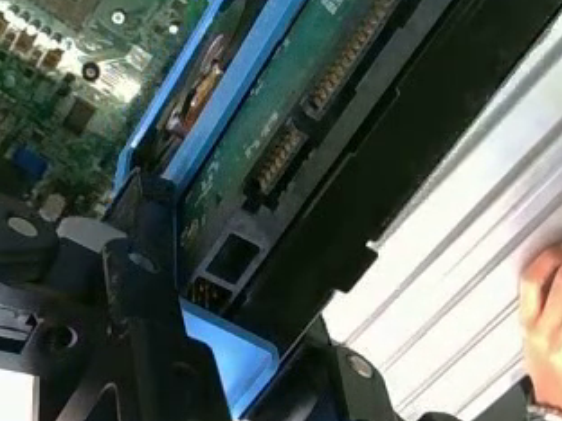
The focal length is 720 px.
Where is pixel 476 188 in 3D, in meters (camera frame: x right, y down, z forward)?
(0.132, -0.014, 0.518)

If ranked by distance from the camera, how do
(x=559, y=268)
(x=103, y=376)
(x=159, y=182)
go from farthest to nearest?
1. (x=559, y=268)
2. (x=159, y=182)
3. (x=103, y=376)

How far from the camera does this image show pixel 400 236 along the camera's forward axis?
1.738 feet

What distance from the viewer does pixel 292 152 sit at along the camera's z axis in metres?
0.127

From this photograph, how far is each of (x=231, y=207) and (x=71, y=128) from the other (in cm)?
34.2

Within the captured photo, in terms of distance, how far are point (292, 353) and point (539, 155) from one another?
1.365 ft

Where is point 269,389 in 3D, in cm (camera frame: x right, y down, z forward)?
(-0.2, 3.4, 13.4)

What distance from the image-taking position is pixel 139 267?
4.63 inches

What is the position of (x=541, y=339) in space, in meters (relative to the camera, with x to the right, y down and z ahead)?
(0.185, 0.094, 0.539)

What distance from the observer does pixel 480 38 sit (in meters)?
0.117

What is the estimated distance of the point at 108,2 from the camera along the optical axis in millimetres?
419

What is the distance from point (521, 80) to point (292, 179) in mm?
397

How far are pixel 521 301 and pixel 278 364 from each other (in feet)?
1.482

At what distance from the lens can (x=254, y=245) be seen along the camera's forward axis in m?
0.130

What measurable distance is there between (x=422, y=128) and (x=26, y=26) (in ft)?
1.169

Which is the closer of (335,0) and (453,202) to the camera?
(335,0)

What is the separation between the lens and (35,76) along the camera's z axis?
432 mm

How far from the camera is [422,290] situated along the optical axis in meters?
0.552

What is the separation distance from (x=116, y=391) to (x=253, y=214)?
49 mm

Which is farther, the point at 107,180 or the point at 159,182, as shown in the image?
the point at 107,180

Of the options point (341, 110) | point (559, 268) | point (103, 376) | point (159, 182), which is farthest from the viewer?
point (559, 268)

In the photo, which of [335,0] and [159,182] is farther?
[159,182]

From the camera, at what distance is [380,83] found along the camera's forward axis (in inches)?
4.73
